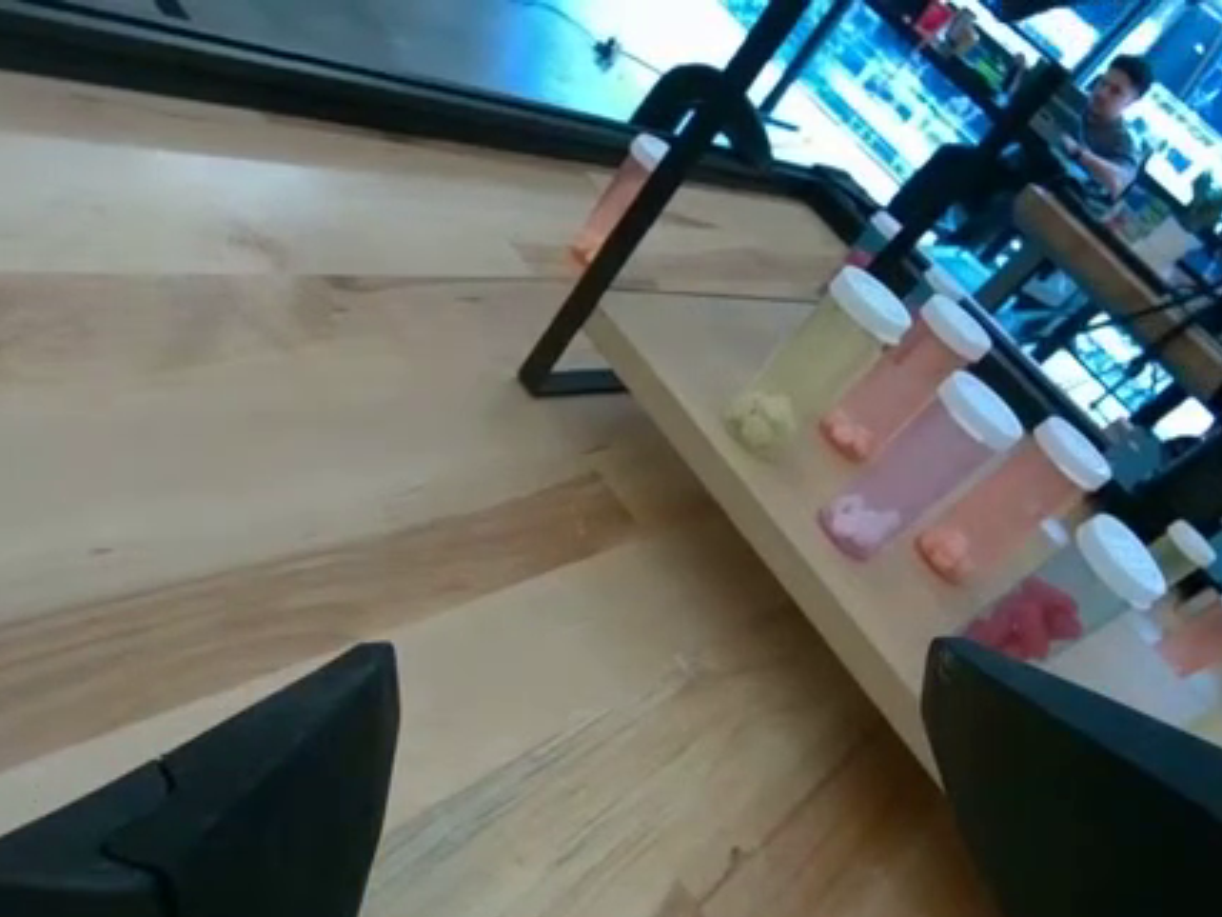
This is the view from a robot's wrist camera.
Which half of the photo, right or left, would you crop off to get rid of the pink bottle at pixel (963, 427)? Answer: right
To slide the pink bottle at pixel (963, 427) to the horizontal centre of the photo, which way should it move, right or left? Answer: left
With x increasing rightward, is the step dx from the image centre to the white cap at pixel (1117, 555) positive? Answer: yes
